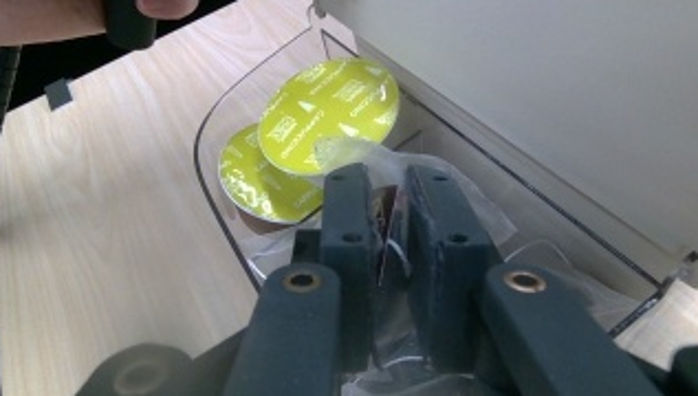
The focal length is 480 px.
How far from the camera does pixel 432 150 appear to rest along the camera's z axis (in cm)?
16.8

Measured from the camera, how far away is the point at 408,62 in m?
0.155

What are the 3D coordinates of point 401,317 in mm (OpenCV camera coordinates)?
(12, 26, 107)

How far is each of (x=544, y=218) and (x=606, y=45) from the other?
0.043 meters

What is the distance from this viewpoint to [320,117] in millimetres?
167

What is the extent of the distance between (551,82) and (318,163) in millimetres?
74

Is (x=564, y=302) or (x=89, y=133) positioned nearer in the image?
(x=564, y=302)

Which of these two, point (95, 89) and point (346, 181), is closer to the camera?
point (346, 181)

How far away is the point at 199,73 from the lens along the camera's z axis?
1.350ft

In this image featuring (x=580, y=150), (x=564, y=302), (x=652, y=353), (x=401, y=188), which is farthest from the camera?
(x=652, y=353)

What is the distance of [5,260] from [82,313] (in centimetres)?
8.7

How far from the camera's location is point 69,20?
228mm

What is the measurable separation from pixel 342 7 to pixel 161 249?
19.4 cm

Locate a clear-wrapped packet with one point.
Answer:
(386, 232)

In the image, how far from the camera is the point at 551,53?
0.105 m

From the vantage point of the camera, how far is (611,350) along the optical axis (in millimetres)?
59

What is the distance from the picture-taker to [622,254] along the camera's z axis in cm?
11.3

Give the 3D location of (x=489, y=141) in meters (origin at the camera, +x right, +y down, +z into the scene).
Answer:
(0.040, -0.016, 0.137)
